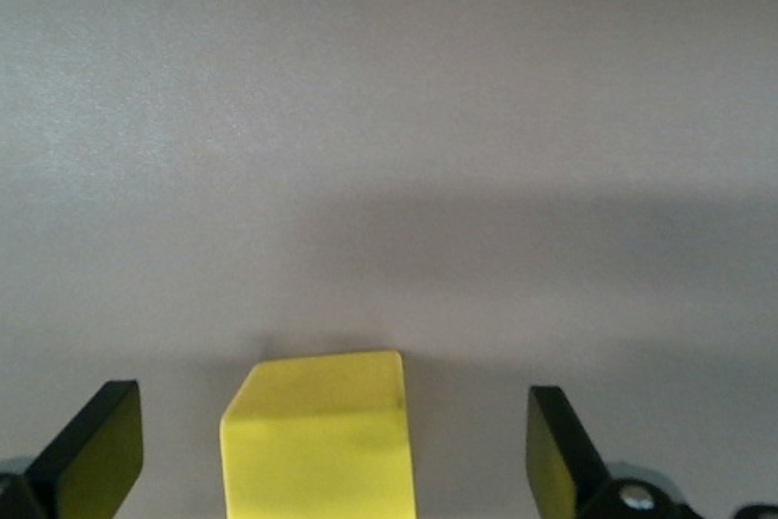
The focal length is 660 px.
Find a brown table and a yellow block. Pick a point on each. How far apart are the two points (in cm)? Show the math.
Brown table: at (382, 58), depth: about 21.5 cm
Yellow block: at (320, 458), depth: about 16.8 cm
Gap in the image plane: about 11.1 cm
Depth gap = 21.5 - 16.8 = 4.7 cm
Straight-line distance = sqrt(gap in the image plane^2 + depth gap^2) = sqrt(11.1^2 + 4.7^2) = 12.1 cm
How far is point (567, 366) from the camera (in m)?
0.216
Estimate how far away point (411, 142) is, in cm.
21.5
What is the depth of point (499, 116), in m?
0.215
